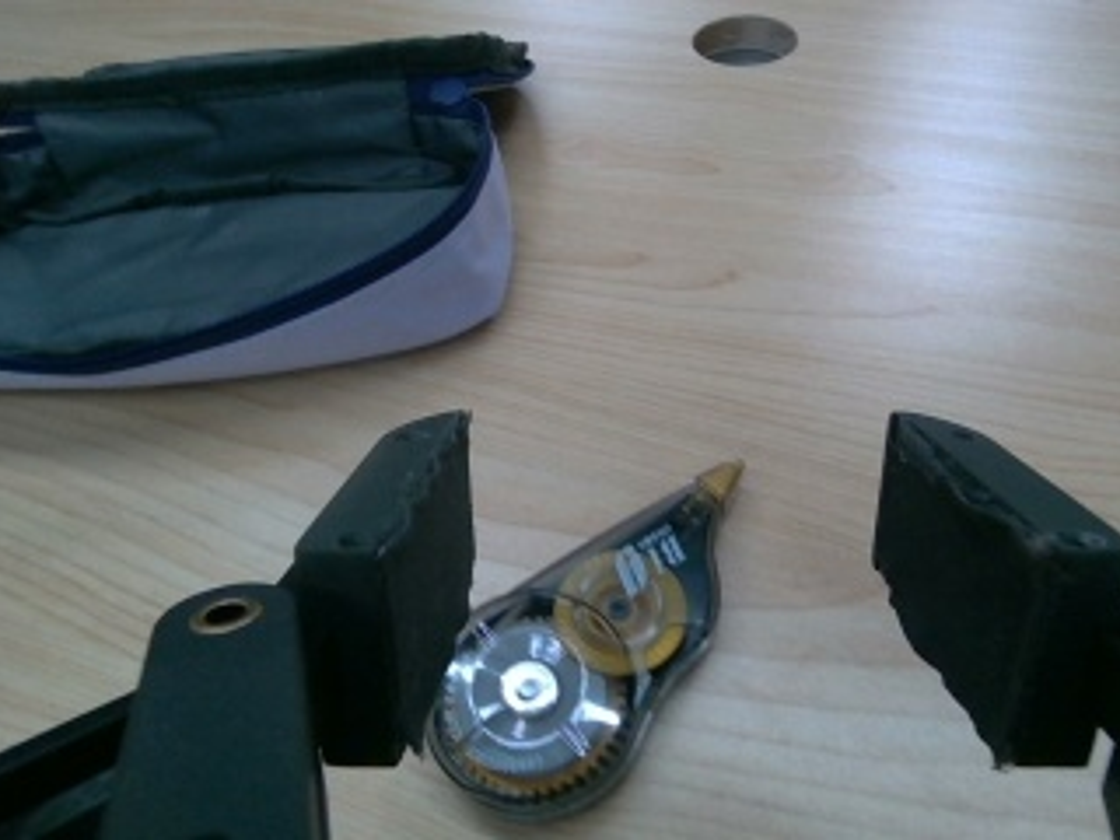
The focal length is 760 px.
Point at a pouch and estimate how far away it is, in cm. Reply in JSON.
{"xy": [215, 218], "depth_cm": 29.2}
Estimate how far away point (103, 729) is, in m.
0.065
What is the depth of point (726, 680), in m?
0.178
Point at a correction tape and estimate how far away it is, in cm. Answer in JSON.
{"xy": [575, 652], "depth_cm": 17.0}
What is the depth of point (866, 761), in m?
0.165
